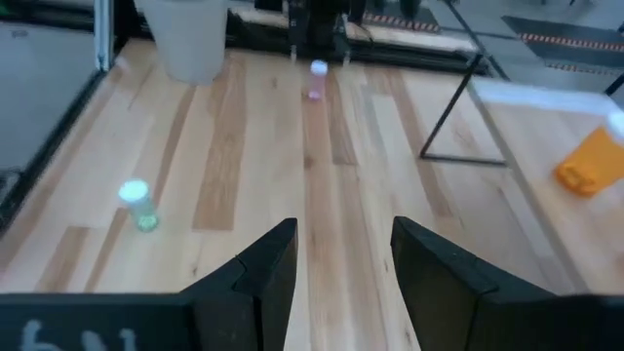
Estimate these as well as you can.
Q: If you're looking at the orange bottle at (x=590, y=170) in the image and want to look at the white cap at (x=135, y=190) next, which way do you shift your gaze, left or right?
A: left
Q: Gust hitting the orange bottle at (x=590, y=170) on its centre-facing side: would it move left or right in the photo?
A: right
